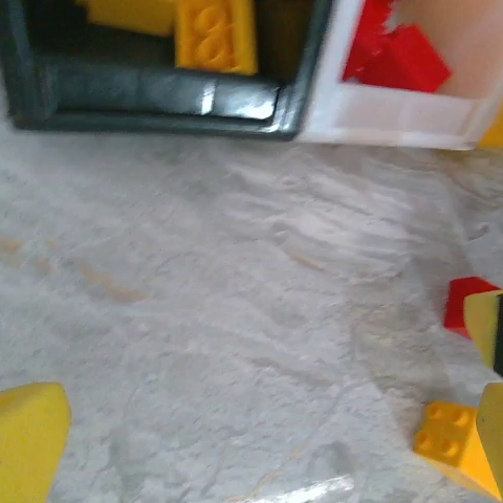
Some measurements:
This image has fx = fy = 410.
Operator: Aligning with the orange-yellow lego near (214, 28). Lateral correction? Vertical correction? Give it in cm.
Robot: Shift 2.8 centimetres left and 8.4 centimetres up.
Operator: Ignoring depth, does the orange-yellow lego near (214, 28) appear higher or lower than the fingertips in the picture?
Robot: In the picture, the orange-yellow lego near (214, 28) appears higher than the fingertips.
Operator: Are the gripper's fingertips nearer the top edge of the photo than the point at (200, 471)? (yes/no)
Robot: Yes.
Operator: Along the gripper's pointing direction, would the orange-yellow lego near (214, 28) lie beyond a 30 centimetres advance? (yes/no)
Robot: no
